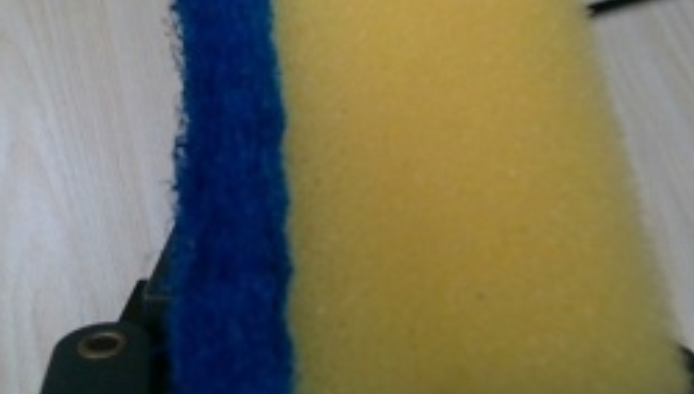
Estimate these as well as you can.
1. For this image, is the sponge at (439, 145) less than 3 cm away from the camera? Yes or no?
No.
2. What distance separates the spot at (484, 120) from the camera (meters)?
The depth is 0.065 m.
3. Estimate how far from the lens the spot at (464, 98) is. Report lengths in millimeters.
About 66 mm from the camera.
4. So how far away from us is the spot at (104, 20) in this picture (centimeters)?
Somewhere near 20.7 cm.
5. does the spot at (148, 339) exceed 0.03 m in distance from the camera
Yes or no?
Yes.
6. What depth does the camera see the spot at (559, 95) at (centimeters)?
I'd say 6.8 cm.
